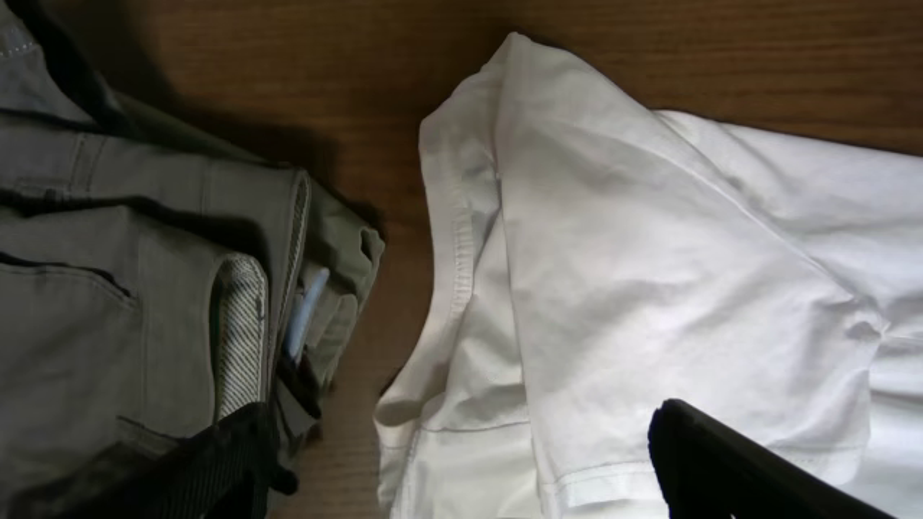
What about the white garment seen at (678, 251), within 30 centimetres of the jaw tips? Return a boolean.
true
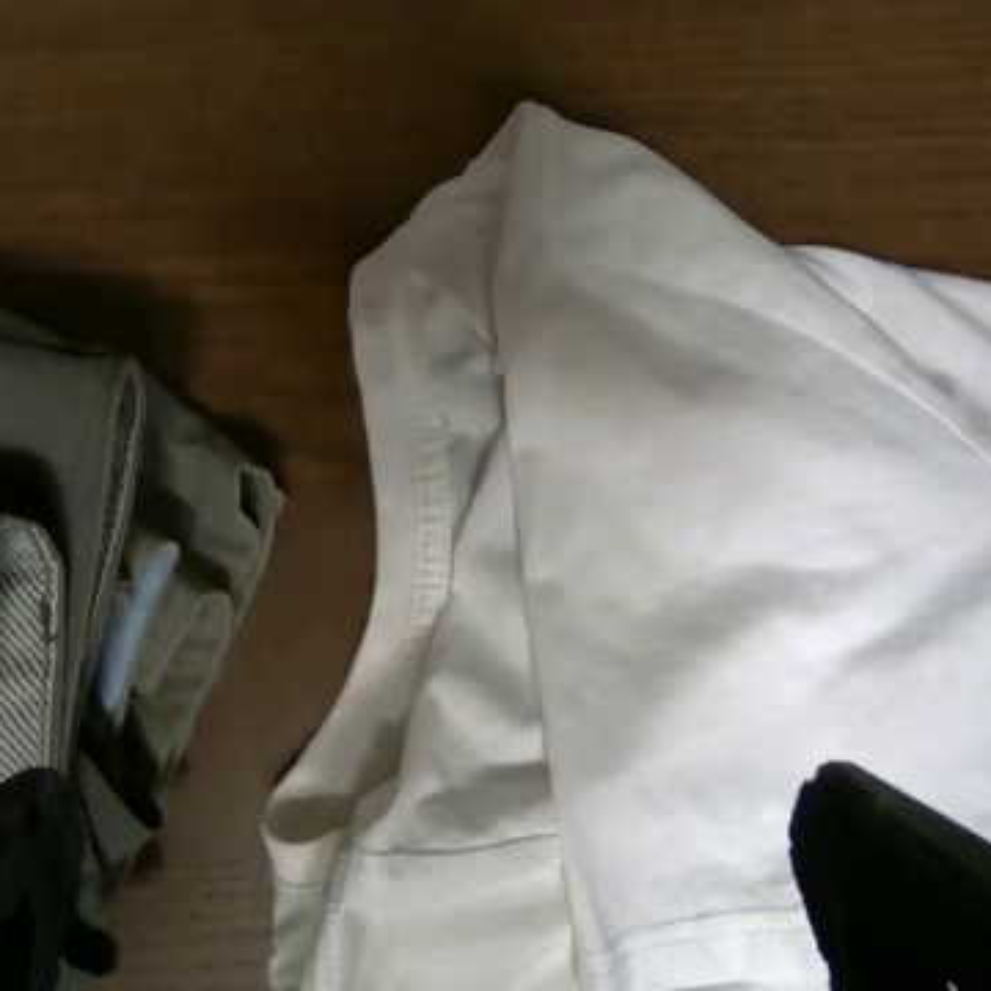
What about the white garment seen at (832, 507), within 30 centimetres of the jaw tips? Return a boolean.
true
